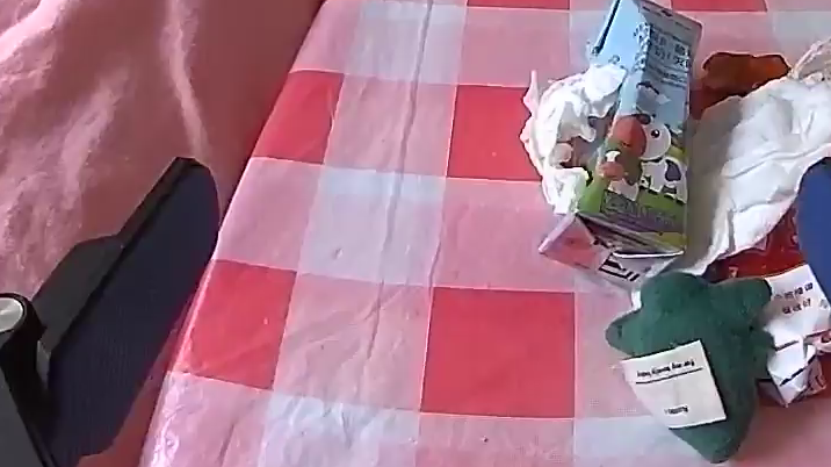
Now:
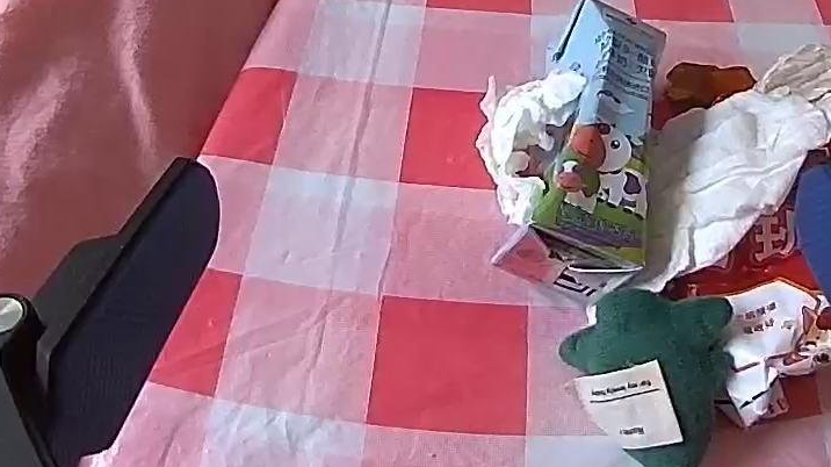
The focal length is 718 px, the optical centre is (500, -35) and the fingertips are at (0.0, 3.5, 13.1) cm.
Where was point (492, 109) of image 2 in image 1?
[535, 103]
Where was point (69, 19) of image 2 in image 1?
[117, 30]
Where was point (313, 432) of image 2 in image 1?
[369, 422]
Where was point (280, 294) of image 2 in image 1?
[333, 289]
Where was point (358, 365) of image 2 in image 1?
[411, 354]
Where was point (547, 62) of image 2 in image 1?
[586, 55]
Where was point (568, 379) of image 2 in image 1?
[614, 361]
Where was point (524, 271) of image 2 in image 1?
[570, 258]
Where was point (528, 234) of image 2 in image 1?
[574, 222]
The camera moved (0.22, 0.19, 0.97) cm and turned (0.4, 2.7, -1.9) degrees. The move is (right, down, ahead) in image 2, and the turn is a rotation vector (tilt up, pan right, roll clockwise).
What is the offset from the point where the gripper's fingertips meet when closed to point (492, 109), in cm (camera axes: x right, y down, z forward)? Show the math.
Same point in image 1: (535, 103)
Lens distortion: small
Without the rotation = (535, 103) rotated by (-0.4, -2.7, 1.9) degrees = (496, 109)
Parallax in x = 496 − 492 = 4 px, too small to triangulate
Depth by eye ≈ 31.1 cm
Right of the camera ≈ -0.3 cm
Down from the camera ≈ 6.4 cm
From the fingertips = (right, down, depth) − fingertips = (-0.3, 6.4, 31.1) − (0.0, 3.5, 13.1) = (-0.3, 2.9, 18.0) cm
Between the fingers? no
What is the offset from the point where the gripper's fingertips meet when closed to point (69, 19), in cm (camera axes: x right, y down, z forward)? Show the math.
Same point in image 1: (117, 30)
Lens distortion: too large to triangulate
Depth by eye ≈ 29.9 cm
Right of the camera ≈ -20.7 cm
Down from the camera ≈ 2.6 cm
From the fingertips = (right, down, depth) − fingertips = (-20.7, 2.6, 29.9) − (0.0, 3.5, 13.1) = (-20.7, -0.9, 16.8) cm
Between the fingers? no
